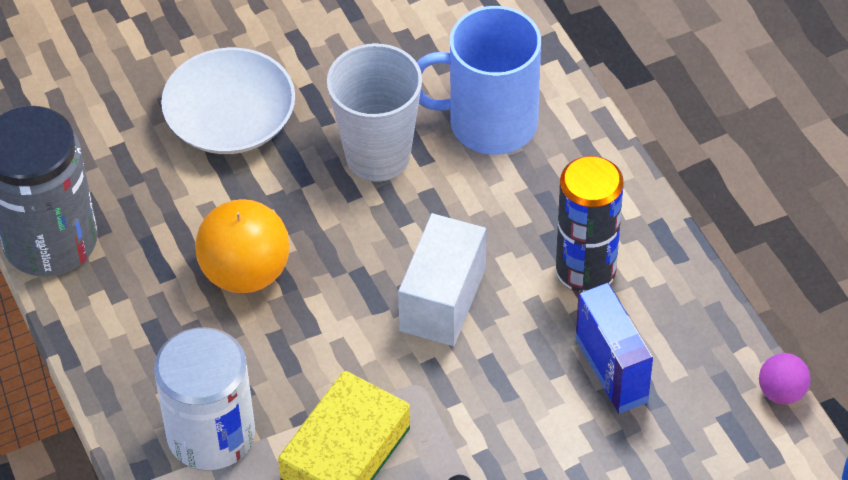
[INFO] the surface at [351, 242] camera distance: 2.18 metres
[INFO] the box at [442, 279] → the ball at [784, 378] length: 0.30 metres
[INFO] distance from camera to the ball at [784, 378]: 2.04 metres
[INFO] estimated depth of the mug at [488, 97]: 2.17 metres
[INFO] further back: the surface at [638, 115] or the box at [442, 279]: the surface at [638, 115]
[INFO] depth order the surface at [732, 150] vs the surface at [202, 255] - farther: the surface at [732, 150]
[INFO] the surface at [575, 287] observed depth: 2.14 metres
[INFO] range offset the surface at [558, 12] behind the surface at [234, 116]: 1.29 metres
